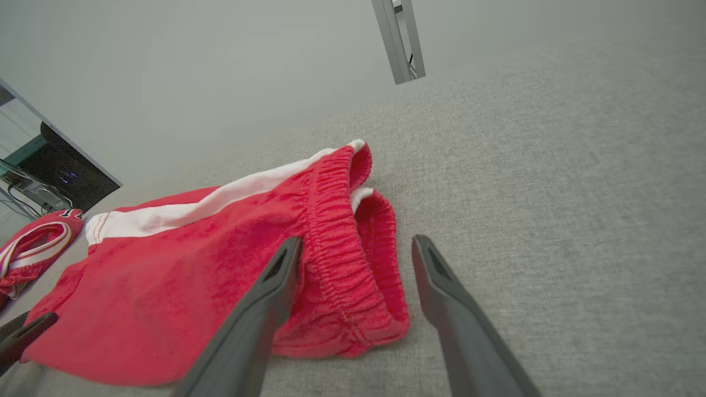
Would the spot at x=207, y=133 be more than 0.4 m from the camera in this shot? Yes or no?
Yes.

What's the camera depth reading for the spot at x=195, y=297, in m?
0.141 m.

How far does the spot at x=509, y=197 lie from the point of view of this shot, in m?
0.139 m.

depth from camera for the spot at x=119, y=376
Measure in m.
0.153 m.

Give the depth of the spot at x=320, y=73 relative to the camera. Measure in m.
0.588 m.

